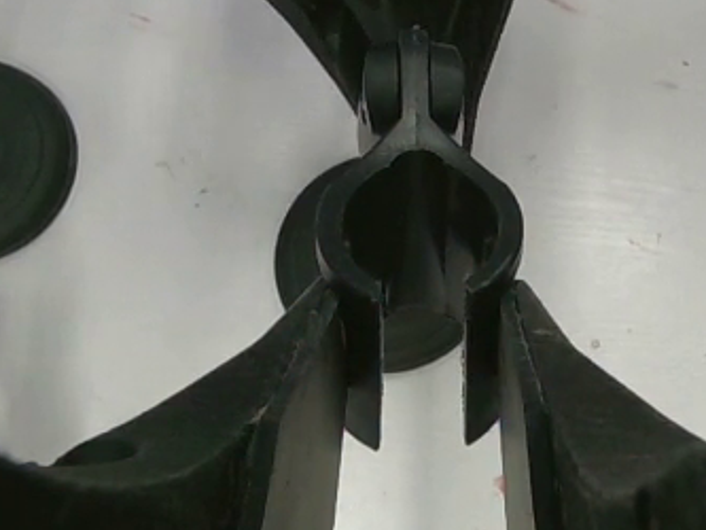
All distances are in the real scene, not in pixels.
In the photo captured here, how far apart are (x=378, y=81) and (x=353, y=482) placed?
31.7 centimetres

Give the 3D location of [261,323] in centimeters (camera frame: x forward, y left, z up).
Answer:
(44.5, 4.6, -3.0)

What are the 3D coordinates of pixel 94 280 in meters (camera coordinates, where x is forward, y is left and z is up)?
(0.450, 0.132, -0.007)

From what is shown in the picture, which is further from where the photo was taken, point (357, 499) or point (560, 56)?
point (560, 56)

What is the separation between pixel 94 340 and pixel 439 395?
7.04 inches

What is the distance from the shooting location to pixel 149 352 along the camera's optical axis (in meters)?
0.445

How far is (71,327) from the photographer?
44.8 centimetres

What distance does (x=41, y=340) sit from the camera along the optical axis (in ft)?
1.468

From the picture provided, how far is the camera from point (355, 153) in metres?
0.456

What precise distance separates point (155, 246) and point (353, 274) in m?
0.337

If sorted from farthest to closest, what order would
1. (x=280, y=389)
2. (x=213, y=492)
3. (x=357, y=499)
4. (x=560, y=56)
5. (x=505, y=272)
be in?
(x=560, y=56) > (x=357, y=499) > (x=505, y=272) > (x=280, y=389) > (x=213, y=492)

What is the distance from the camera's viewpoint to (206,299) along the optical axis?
448 millimetres

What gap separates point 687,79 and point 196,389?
0.433m

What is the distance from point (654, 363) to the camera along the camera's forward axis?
0.436 meters

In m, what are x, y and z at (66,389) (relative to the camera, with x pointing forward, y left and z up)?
(0.444, 0.142, -0.061)

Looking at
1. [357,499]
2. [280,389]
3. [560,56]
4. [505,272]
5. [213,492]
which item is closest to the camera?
[213,492]

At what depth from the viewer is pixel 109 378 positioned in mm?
444

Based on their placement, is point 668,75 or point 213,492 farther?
point 668,75

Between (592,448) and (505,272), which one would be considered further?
(505,272)

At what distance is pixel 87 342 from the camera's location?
446 mm

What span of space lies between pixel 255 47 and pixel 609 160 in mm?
208

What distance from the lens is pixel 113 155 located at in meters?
0.459

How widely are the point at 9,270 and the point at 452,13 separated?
0.289m
